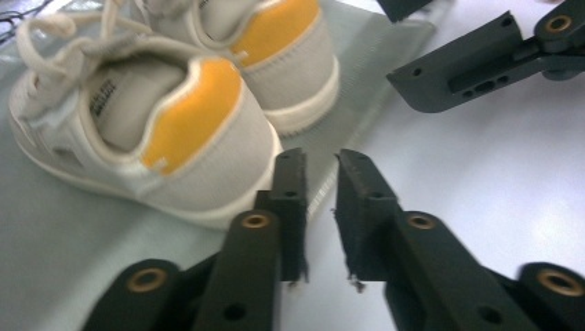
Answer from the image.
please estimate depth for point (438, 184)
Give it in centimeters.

14.6cm from the camera.

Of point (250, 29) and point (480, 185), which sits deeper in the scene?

Point (480, 185).

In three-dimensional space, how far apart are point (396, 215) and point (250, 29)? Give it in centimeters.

Roughly 9.0cm.

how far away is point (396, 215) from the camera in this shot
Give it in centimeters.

About 7.2cm from the camera.

